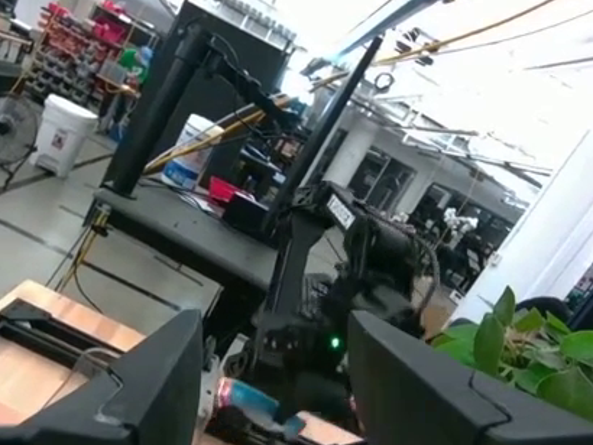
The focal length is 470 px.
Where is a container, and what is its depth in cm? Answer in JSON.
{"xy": [65, 127], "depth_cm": 364.8}
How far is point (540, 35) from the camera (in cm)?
418.9
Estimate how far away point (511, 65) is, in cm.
435.9
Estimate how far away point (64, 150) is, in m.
3.72
